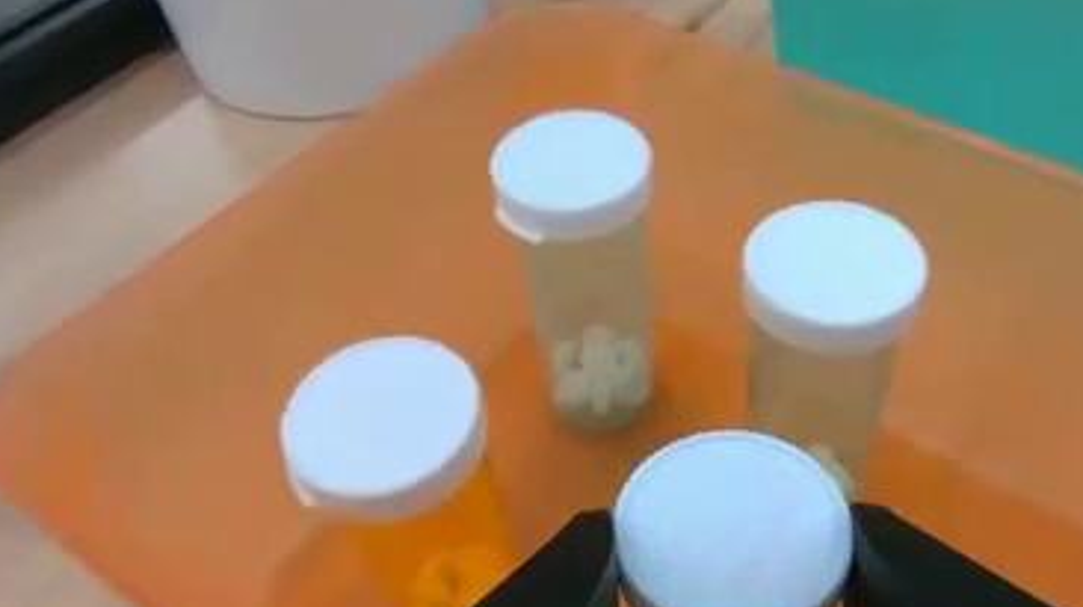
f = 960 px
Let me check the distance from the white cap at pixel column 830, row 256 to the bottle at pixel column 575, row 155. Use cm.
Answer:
The direct distance between the white cap at pixel column 830, row 256 and the bottle at pixel column 575, row 155 works out to 4.6 centimeters.
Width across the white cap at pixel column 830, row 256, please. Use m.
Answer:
The white cap at pixel column 830, row 256 has a width of 0.026 meters.
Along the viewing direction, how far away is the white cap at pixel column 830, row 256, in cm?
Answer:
The white cap at pixel column 830, row 256 sits 13.9 centimeters from the camera.
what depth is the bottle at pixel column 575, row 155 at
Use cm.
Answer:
Seen from the camera, the bottle at pixel column 575, row 155 lies at a depth of 15.7 centimeters.
